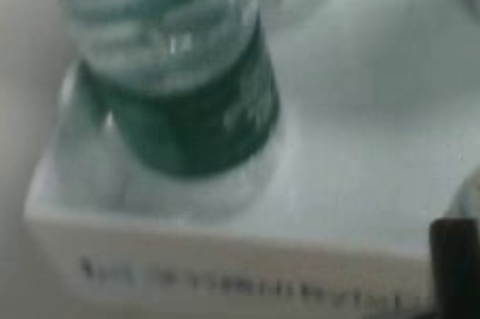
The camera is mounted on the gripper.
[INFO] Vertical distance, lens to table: 0.442 m.
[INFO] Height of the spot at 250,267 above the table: 0.056 m.
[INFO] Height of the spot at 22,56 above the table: 0.000 m.
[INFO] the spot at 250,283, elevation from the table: 0.043 m.
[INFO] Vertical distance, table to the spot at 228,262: 0.059 m.
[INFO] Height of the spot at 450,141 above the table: 0.000 m.
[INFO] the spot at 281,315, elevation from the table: 0.018 m.
